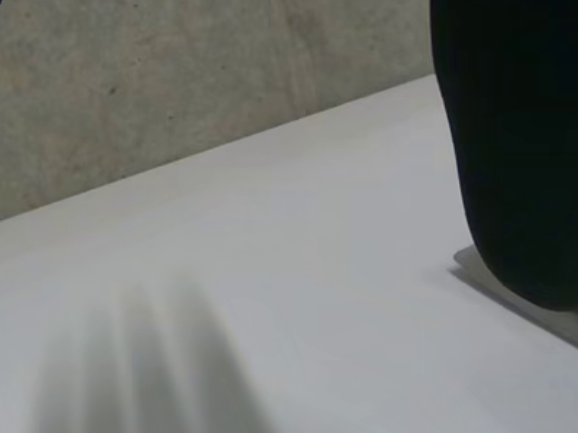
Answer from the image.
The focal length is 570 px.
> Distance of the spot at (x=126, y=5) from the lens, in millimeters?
Seen from the camera, the spot at (x=126, y=5) lies at a depth of 594 millimetres.
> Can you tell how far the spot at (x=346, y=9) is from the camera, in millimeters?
Relative to the camera, the spot at (x=346, y=9) sits at a depth of 682 millimetres.
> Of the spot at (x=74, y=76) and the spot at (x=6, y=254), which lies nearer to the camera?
Of the spot at (x=6, y=254) and the spot at (x=74, y=76), the one nearer the lens is the spot at (x=6, y=254).
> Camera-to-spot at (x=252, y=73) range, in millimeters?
In camera coordinates, the spot at (x=252, y=73) has a depth of 664 millimetres.
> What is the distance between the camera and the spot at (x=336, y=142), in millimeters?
The spot at (x=336, y=142) sits 553 millimetres from the camera.
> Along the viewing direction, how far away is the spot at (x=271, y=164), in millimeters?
The spot at (x=271, y=164) is at a depth of 543 millimetres.
